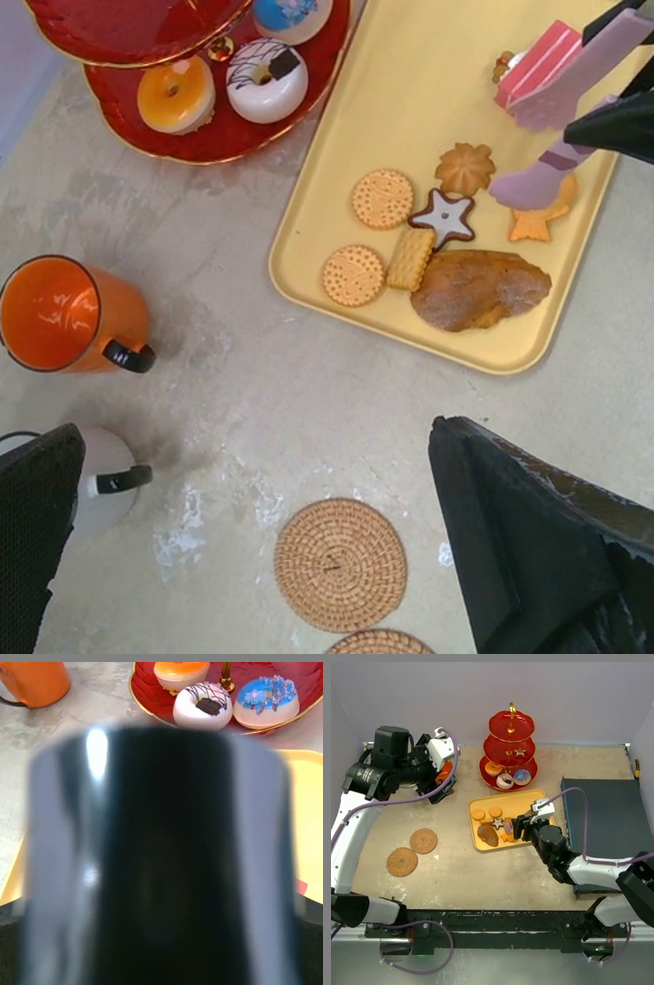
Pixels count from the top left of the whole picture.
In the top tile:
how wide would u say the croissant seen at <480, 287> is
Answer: 0.06 m
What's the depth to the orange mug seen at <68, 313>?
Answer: 0.49 m
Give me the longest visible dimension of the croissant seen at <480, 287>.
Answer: 0.10 m
